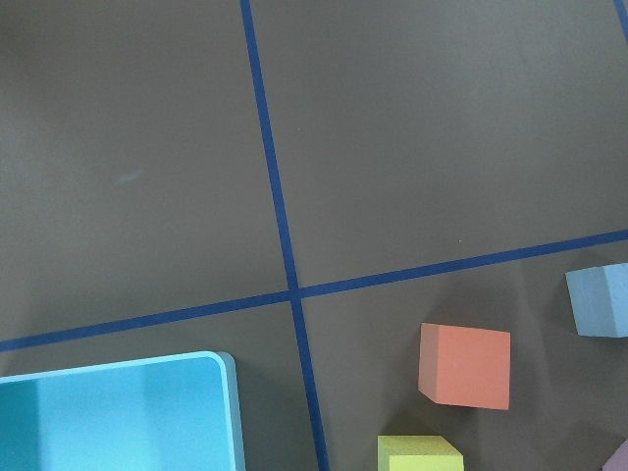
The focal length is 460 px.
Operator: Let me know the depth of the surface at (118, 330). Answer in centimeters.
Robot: 42.9 centimeters
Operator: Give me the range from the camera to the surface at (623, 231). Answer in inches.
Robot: 18.0 inches
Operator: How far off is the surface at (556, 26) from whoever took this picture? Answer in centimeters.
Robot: 48.3 centimeters
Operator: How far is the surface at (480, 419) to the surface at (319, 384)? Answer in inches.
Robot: 6.0 inches
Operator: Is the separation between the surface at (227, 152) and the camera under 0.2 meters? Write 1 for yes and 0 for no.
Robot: 0
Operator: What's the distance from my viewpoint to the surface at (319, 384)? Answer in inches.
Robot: 16.7 inches
